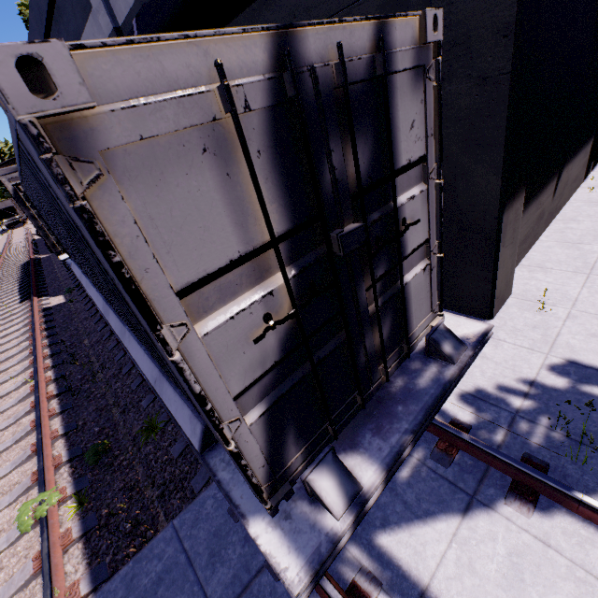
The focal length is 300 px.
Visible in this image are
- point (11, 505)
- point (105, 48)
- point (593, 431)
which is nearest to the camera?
point (105, 48)

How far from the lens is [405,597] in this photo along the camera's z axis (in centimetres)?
266

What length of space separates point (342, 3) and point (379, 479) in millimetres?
6212

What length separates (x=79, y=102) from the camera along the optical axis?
0.93m

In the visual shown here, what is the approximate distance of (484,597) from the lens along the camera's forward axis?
8.36 feet

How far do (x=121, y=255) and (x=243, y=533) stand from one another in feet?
11.9

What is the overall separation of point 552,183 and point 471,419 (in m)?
6.03

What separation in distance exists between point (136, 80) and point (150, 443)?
5369mm

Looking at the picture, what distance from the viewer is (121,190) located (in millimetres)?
1111

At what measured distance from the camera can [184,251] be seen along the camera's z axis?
1.32m

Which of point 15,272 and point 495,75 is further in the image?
point 15,272

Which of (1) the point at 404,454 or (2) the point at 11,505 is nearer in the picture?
(1) the point at 404,454

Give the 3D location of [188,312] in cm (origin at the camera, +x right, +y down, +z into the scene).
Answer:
(-53, 6, 143)

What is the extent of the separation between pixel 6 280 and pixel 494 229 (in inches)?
962

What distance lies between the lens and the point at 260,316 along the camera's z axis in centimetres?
168

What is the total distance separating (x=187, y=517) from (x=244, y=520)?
85.8 inches

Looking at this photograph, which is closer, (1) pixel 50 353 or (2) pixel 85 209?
(2) pixel 85 209

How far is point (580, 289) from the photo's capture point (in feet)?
17.4

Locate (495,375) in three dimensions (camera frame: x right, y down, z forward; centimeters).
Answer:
(283, 109, 430)

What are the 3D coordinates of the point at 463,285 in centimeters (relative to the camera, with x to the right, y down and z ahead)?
(288, -24, 522)

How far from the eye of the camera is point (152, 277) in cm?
125

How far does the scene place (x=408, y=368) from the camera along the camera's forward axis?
2.91 metres

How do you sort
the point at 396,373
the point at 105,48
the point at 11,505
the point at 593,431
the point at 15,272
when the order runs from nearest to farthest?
the point at 105,48, the point at 396,373, the point at 593,431, the point at 11,505, the point at 15,272
